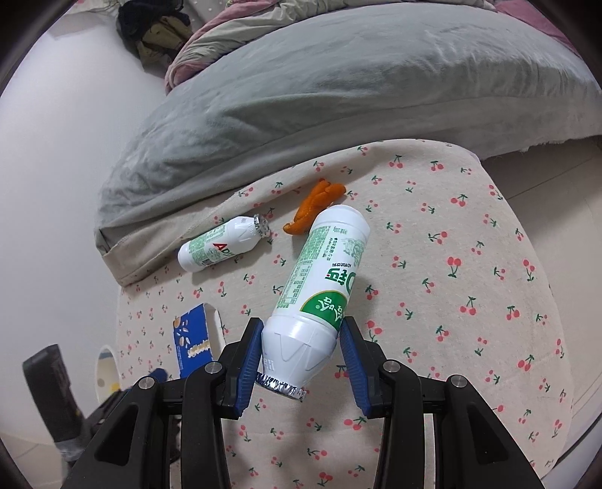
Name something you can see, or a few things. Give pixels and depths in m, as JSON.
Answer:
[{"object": "white drink bottle", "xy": [324, 278], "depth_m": 0.113}]

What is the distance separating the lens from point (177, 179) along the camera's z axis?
0.748 ft

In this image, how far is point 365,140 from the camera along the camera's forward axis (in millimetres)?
216

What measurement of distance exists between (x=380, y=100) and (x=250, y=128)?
13.9 centimetres

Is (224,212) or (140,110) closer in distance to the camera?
(224,212)

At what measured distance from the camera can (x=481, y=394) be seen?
4.49 inches

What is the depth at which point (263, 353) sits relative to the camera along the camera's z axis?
0.103 metres

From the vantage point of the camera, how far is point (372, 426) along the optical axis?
5.57 inches

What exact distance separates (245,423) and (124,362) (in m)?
0.264

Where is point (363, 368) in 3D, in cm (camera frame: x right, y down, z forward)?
(2.2, 3.7, 7.5)

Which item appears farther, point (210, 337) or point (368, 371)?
point (210, 337)

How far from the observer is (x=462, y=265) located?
15.5 cm

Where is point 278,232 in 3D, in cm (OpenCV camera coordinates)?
(-2.5, -3.3, 23.9)

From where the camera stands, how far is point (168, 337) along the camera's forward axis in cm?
25.5

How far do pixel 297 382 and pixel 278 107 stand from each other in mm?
233

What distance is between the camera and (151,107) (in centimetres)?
123.2

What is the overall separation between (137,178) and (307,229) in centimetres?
22.7

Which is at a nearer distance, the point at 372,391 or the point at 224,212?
the point at 372,391
